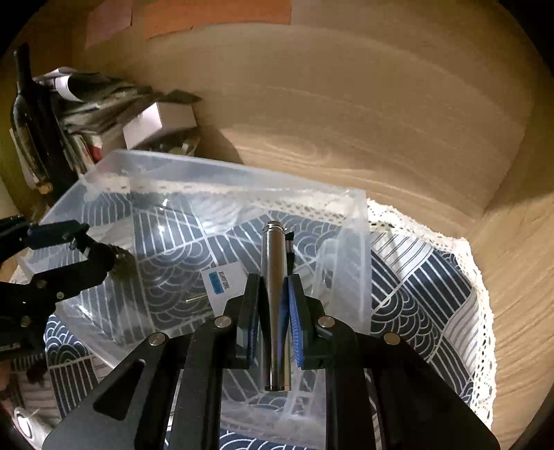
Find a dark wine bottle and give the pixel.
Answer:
[31, 128]

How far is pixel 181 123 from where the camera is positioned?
0.726 ft

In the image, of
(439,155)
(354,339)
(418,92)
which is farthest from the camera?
(439,155)

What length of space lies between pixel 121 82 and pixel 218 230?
0.934 feet

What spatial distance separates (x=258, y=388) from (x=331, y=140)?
0.822 feet

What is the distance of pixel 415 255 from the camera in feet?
0.604

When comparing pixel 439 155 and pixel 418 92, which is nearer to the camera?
pixel 418 92

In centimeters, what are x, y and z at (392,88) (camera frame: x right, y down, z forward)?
(12.3, -14.4, 15.6)

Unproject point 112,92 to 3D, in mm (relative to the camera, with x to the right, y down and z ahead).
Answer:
(-224, -193, 190)

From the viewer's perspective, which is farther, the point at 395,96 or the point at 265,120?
the point at 265,120

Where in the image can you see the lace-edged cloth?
[450,277]

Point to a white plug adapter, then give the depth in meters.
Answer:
(225, 284), 0.128 meters

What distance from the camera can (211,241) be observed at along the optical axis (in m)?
0.200

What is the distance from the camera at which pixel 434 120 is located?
0.519 ft

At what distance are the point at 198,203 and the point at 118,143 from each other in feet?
0.487

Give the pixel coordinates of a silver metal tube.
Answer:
(275,263)

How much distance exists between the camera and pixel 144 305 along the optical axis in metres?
0.147

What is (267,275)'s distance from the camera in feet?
0.378

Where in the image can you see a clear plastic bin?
(357, 222)

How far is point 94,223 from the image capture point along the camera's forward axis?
0.627 ft

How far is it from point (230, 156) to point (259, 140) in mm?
51

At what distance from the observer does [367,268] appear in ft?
0.344
